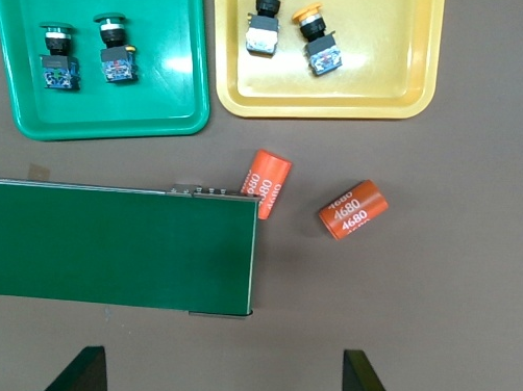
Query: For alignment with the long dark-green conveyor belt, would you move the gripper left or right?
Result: Hmm, left.
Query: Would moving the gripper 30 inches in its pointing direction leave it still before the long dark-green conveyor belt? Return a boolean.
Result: False
